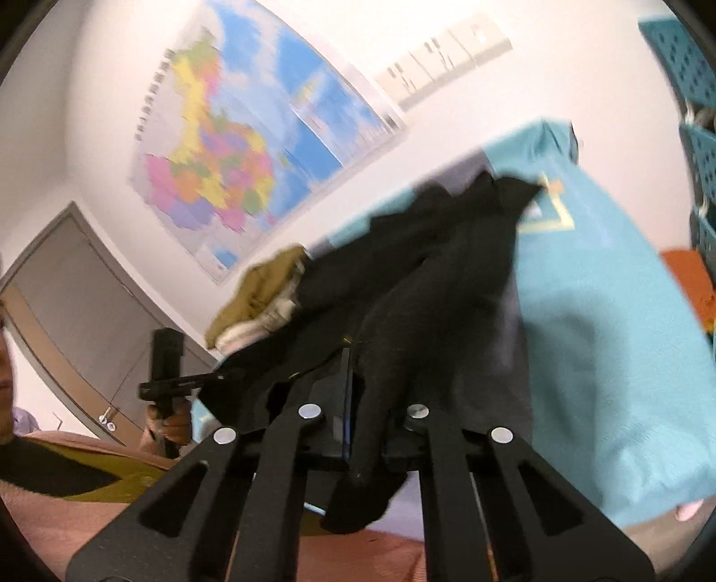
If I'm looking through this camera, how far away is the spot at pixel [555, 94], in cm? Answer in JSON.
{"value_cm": 33.0}

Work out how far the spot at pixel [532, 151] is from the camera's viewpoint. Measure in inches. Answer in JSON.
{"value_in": 16.0}

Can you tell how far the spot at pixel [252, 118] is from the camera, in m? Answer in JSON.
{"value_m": 0.553}

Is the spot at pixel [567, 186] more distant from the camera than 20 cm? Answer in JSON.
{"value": true}

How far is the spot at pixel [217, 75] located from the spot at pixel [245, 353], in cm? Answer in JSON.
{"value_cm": 67.9}

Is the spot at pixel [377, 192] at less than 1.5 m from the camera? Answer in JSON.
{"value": true}

